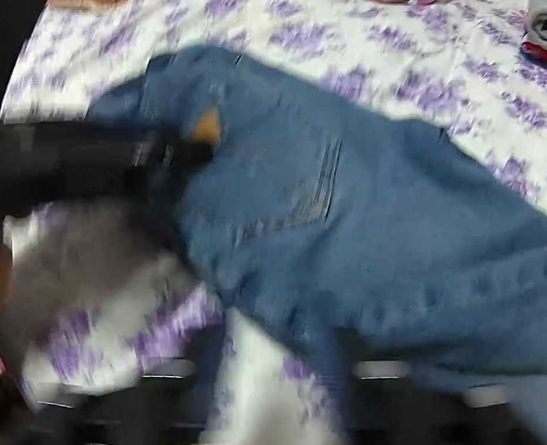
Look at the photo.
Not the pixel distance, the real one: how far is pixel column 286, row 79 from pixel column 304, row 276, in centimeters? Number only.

15.1

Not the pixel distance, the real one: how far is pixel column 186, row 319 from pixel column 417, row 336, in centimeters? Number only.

12.0

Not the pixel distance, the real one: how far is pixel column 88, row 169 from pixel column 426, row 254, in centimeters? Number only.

15.9

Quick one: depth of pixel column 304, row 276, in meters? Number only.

0.177

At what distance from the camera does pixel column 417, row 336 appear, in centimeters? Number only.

14.7

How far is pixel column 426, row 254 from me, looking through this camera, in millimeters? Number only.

167

